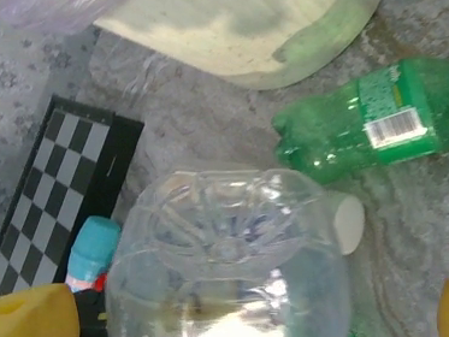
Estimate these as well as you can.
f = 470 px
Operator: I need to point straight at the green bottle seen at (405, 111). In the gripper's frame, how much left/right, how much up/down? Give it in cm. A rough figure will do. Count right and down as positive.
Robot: 9, 4
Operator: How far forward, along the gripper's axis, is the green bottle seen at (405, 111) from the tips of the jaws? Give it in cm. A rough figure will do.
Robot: 18
